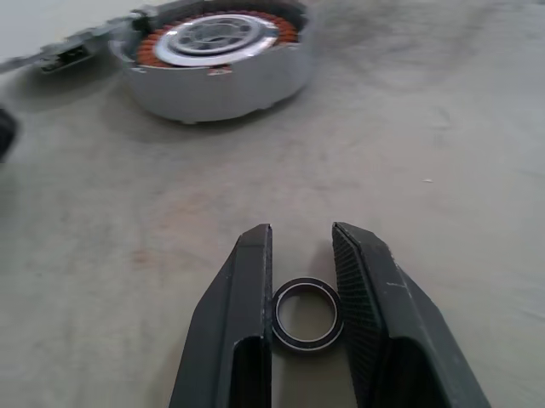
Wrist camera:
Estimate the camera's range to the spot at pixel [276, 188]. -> Around 0.122 m.
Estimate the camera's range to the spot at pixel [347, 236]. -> Around 0.087 m.
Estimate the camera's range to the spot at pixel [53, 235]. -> Around 0.113 m.
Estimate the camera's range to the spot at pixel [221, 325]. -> Around 0.062 m.
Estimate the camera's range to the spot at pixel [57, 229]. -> Around 0.115 m.
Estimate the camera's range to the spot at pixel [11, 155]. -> Around 0.142 m.
